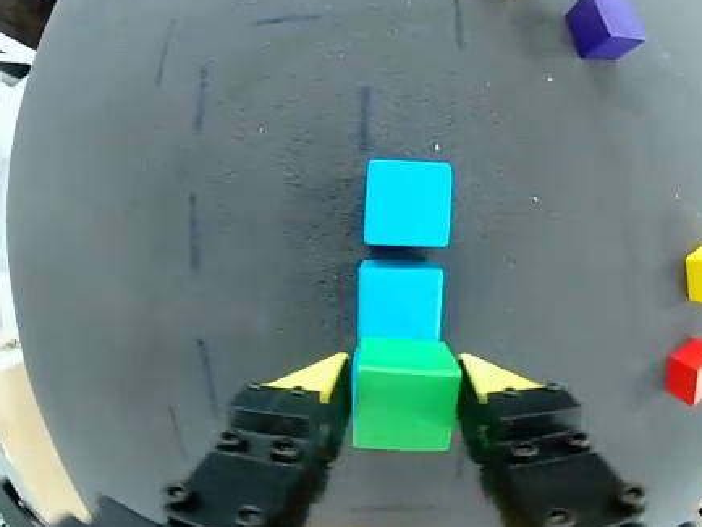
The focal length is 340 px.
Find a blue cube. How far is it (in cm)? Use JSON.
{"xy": [406, 191], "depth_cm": 11.8}
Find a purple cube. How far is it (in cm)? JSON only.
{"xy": [607, 29], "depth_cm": 12.4}
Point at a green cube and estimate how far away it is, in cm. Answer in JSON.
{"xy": [406, 380], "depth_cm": 8.9}
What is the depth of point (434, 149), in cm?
14.9
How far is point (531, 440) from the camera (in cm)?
6.2
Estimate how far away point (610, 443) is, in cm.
15.9
